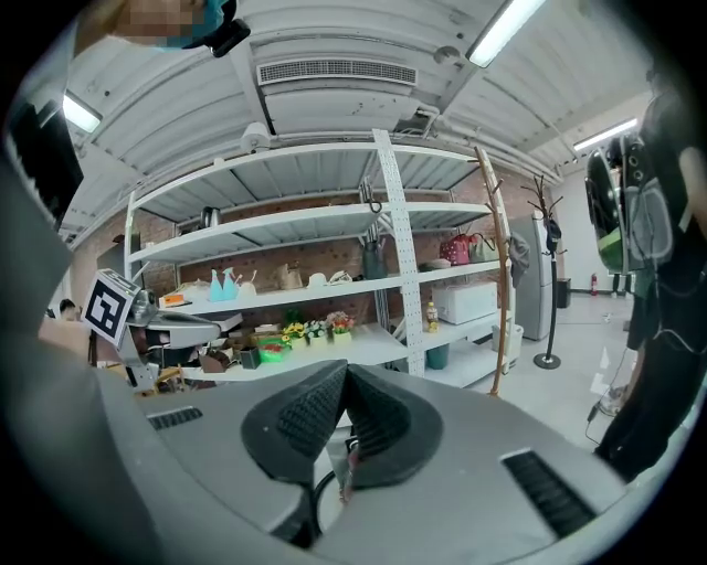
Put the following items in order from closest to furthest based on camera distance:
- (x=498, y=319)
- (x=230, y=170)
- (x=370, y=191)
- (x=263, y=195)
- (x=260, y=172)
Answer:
(x=230, y=170) → (x=260, y=172) → (x=498, y=319) → (x=263, y=195) → (x=370, y=191)

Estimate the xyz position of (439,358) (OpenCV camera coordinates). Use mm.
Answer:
(707, 615, 1203)

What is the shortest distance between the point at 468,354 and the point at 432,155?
1.710 meters

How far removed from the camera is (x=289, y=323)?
117.2cm

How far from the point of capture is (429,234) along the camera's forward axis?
159.8 cm

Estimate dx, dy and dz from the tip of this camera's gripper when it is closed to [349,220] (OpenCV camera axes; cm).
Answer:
(-0.8, -43.0, 86.4)

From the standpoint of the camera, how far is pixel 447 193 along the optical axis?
158.9 centimetres

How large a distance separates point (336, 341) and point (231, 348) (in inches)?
28.78

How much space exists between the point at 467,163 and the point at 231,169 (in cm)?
172.9

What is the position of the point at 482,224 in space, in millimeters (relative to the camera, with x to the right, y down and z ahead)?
(1653, -741, 1749)

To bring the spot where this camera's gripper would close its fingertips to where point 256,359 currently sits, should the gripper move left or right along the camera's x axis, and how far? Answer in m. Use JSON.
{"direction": "left", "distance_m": 0.559}

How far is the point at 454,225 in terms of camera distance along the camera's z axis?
4.985 feet

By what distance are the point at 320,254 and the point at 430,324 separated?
3.463 feet

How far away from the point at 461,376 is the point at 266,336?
1.547 metres

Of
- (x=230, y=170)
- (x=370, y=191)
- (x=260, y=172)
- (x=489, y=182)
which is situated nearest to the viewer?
(x=489, y=182)

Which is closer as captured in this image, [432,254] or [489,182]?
[489,182]

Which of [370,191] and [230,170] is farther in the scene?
[370,191]

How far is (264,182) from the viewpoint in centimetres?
106.0

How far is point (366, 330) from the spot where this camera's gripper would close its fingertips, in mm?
1273

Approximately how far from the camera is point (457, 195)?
5.510 ft

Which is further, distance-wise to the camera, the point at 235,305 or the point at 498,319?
the point at 498,319

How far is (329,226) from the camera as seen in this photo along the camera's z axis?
108.9 cm

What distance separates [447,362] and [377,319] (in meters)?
0.758

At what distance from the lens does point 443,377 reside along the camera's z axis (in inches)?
43.80

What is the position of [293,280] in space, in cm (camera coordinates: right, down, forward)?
(-39.5, -1.2, 108.6)

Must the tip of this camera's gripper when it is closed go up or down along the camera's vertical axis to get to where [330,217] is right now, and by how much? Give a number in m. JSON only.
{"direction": "up", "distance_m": 0.407}

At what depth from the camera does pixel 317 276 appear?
3.188 ft
